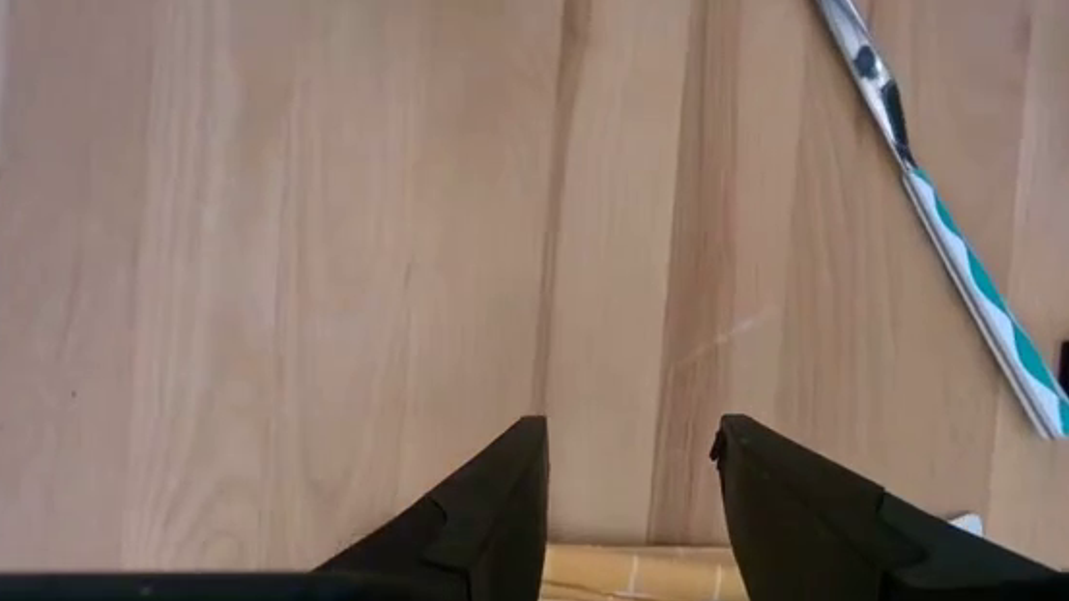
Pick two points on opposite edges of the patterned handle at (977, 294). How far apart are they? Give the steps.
Actual size ~ 12.0 cm
Endpoints: (902, 177), (1067, 435)
Apparent size = sqrt((1067 - 902)**2 + (435 - 177)**2) = 306 px
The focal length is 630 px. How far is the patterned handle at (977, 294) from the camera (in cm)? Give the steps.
Depth = focal length * actual size / apparent size = 630 * 12.0 / 306 = 24.7 cm
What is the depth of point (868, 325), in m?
0.247
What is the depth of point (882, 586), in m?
0.060
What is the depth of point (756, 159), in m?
0.240
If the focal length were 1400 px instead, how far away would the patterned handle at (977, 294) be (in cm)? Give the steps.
Depth = focal length * actual size / apparent size = 1400 * 12.0 / 306 = 54.9 cm
